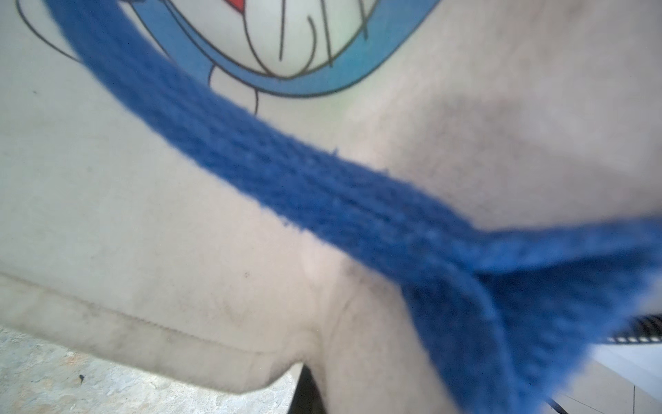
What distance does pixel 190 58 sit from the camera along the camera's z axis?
82 millimetres

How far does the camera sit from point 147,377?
21.4 centimetres

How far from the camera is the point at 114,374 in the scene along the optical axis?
203mm

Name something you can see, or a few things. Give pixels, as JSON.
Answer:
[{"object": "blue strap", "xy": [322, 190]}]

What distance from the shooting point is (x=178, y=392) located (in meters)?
0.226

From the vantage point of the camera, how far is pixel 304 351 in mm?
88
